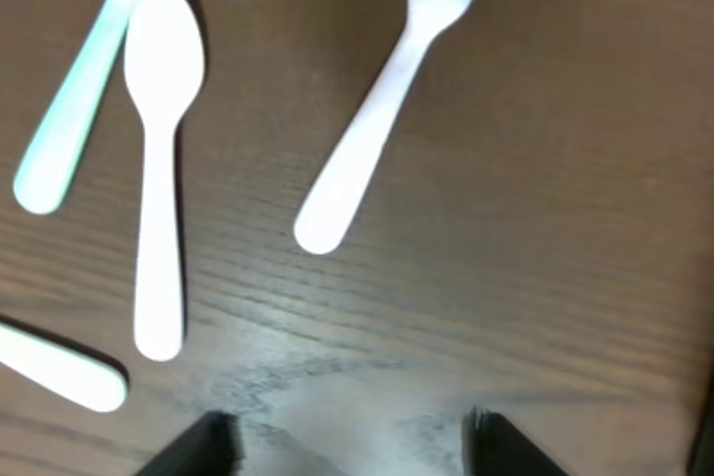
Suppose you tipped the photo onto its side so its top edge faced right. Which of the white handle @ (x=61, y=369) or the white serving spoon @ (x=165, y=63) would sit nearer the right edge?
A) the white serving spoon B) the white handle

A

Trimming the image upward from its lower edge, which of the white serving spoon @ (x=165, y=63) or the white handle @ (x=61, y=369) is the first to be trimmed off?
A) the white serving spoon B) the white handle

B

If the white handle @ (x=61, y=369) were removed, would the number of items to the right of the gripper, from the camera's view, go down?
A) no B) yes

A

